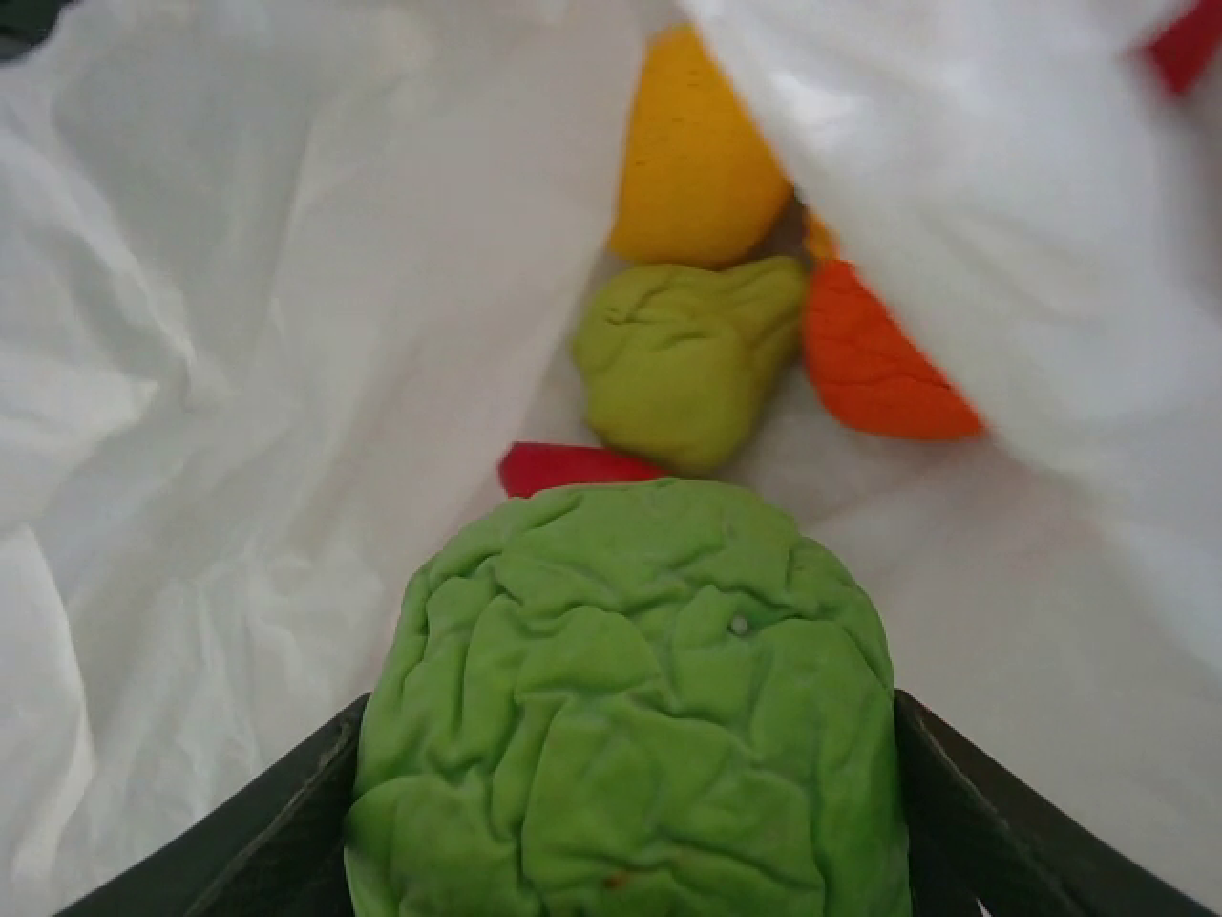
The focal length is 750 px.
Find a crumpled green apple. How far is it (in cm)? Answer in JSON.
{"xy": [631, 709], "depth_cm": 7.5}
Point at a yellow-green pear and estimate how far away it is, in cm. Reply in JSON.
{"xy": [690, 354], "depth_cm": 21.8}
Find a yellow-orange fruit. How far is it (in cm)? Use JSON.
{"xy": [697, 163], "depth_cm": 22.4}
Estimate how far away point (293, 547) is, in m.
0.358
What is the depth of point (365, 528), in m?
0.337
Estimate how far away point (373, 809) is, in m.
0.074
